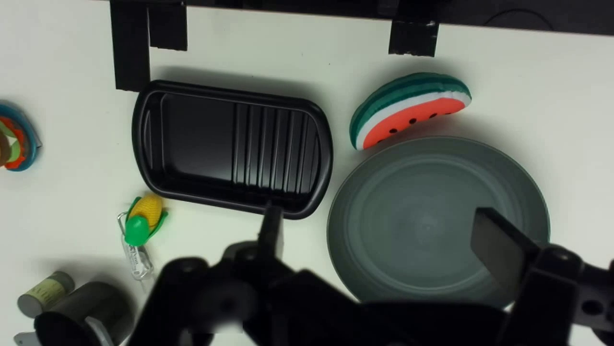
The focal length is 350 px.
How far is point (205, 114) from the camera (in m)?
0.449
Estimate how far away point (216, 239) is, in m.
0.511
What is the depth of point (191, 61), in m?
0.431
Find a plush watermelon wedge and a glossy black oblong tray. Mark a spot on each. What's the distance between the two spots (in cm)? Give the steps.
Plush watermelon wedge: pixel (410, 111), depth ≈ 36.2 cm
Glossy black oblong tray: pixel (211, 144), depth ≈ 46.2 cm
Offset in the image plane ≈ 23.4 cm
Depth offset = 46.2 − 36.2 = 10.0 cm
Straight-line distance = √(offset in the image plane² + depth offset²) = √(23.4² + 10.0²) = 25.4 cm
